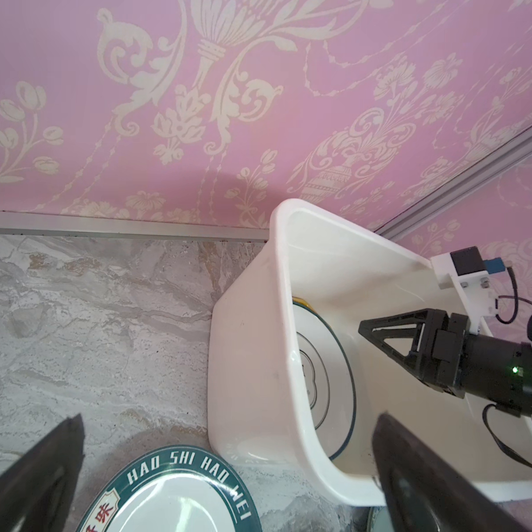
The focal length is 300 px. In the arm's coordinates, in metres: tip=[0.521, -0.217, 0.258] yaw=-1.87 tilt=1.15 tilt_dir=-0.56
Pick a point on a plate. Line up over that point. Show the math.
Plate: pixel (330, 389)
Going straight down, the gripper lands at: (94, 466)
Error right in the picture ≈ 0.274 m
Error up in the picture ≈ 0.086 m
Picture right, in the arm's axes = (cos(yaw), sin(yaw)) = (cos(-1.87), sin(-1.87)) = (-0.295, -0.956)
Picture up, in the arm's axes = (-sin(yaw), cos(yaw)) = (0.956, -0.295)
Move = error right × picture right + error up × picture up = 0.274 × (-0.295, -0.956) + 0.086 × (0.956, -0.295) = (0.001, -0.287) m
Target = tip + move = (0.521, -0.217) + (0.001, -0.287) = (0.522, -0.504) m
Distance to move = √(0.001² + (-0.287)²) = 0.287 m
Already lined up (within 0.02 m)? 0.287 ≥ 0.02, so no
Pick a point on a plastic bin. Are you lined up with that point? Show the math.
Plastic bin: pixel (325, 261)
Going straight down, the gripper lands at: (94, 466)
Error right in the picture ≈ 0.199 m
Error up in the picture ≈ 0.197 m
Picture right, in the arm's axes = (cos(yaw), sin(yaw)) = (cos(-1.87), sin(-1.87)) = (-0.295, -0.956)
Picture up, in the arm's axes = (-sin(yaw), cos(yaw)) = (0.956, -0.295)
Move = error right × picture right + error up × picture up = 0.199 × (-0.295, -0.956) + 0.197 × (0.956, -0.295) = (0.130, -0.248) m
Target = tip + move = (0.521, -0.217) + (0.130, -0.248) = (0.651, -0.465) m
Distance to move = √(0.130² + (-0.248)²) = 0.280 m
Lined up (within 0.02 m)? 0.280 ≥ 0.02, so no
